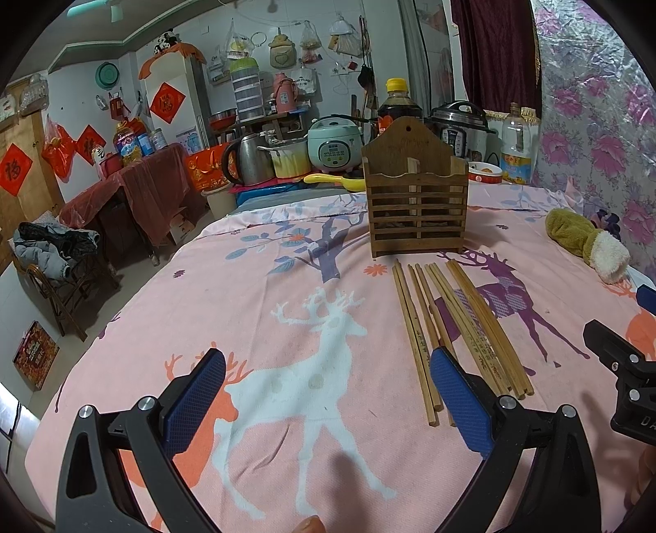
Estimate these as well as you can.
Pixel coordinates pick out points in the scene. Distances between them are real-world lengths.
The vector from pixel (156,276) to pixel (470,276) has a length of fifty-three centimetres.
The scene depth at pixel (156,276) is forty-one centimetres.
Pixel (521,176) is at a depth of fifty-six centimetres.
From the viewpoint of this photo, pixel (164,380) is twenty centimetres away.
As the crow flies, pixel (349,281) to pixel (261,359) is fourteen centimetres.
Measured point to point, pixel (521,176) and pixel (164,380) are ninety-four centimetres apart.
